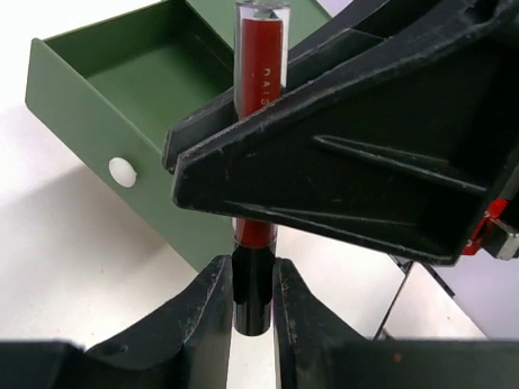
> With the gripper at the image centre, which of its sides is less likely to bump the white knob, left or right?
right
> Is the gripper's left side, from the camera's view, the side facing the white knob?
yes
